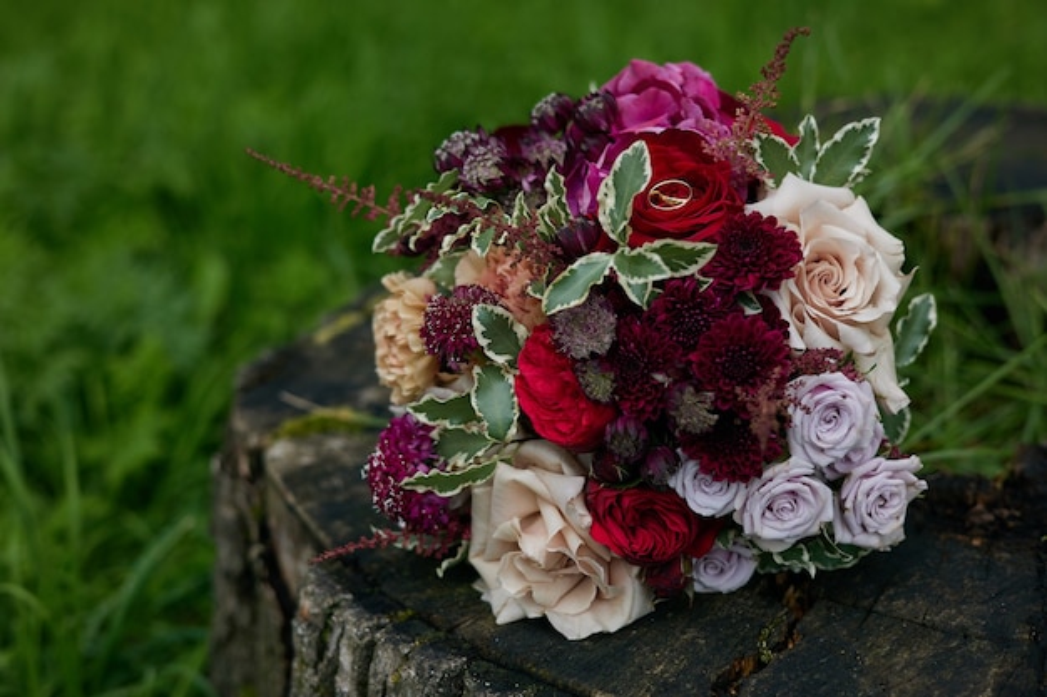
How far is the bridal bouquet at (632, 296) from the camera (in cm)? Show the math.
Endpoints: (365, 461), (934, 325)
Real size ~ 28.1 cm
Size in the image = sqrt((934 - 365)**2 + (461 - 325)**2) = 585 px
Focal length ~ 2070 px
Depth = focal length * real size / size in the image = 2070 * 28.1 / 585 = 99.4 cm
